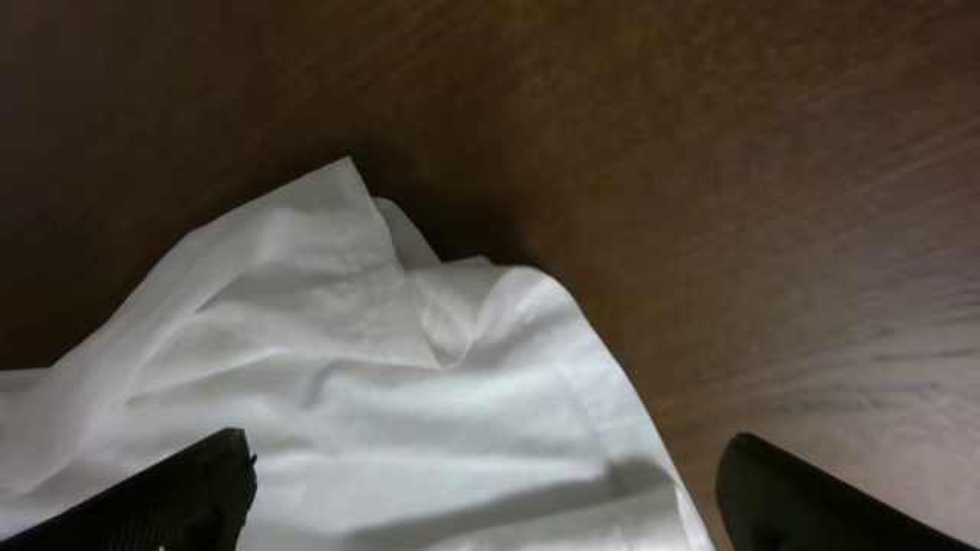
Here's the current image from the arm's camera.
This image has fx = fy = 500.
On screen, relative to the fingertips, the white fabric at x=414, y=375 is higher.
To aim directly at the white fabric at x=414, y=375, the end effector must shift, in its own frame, down.
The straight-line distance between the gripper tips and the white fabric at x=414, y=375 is 103 millimeters.
